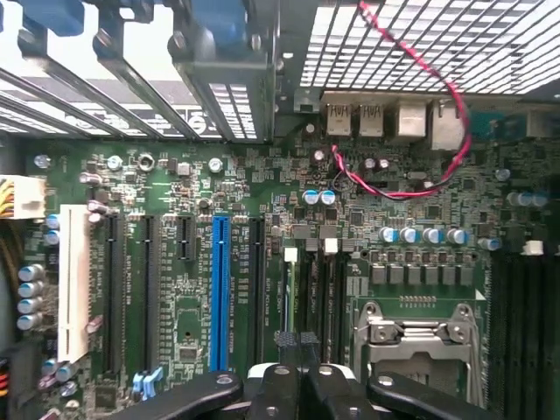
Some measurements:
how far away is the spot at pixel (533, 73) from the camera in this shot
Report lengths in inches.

5.7 in

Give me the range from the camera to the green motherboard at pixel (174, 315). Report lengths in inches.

8.0 in

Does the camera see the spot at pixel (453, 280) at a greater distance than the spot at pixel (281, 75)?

yes

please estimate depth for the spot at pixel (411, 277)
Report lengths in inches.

7.9 in

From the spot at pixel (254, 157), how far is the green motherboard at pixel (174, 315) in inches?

4.1 in

